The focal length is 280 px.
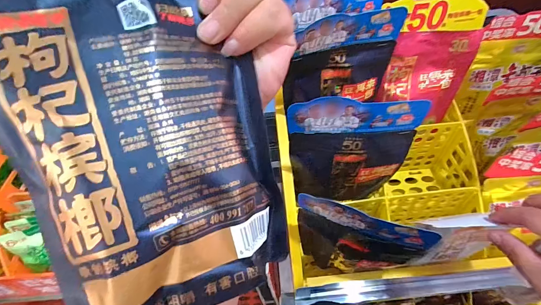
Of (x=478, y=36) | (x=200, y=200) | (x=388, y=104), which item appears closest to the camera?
(x=200, y=200)

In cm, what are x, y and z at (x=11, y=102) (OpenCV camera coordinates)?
(-12.9, -2.4, 14.1)

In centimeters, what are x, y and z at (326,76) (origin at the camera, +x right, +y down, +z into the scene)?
(8.2, -11.1, 42.4)

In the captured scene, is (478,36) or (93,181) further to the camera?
(478,36)

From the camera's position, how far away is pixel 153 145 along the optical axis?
14.9 cm

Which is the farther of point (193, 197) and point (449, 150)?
point (449, 150)

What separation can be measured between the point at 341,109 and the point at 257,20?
0.577ft

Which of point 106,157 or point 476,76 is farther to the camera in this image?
point 476,76

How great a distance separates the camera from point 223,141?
0.168 metres

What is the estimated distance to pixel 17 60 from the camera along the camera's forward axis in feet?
0.475

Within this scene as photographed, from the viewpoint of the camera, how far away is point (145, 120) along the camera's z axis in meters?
0.151

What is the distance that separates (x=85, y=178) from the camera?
0.459ft

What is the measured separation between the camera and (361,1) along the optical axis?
0.420 metres

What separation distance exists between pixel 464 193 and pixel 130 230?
0.540 metres

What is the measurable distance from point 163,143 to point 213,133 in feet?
0.093

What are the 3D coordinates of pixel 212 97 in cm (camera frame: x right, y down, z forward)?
(-3.5, -3.3, 17.2)

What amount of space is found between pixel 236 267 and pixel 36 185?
0.117m

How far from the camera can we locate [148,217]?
0.473 feet

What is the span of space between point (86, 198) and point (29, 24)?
0.098 metres

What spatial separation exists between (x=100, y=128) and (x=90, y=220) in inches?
1.81

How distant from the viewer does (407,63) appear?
1.496 ft

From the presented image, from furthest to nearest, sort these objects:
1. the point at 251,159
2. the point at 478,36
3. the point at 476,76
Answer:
1. the point at 476,76
2. the point at 478,36
3. the point at 251,159

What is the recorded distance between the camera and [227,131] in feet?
0.565
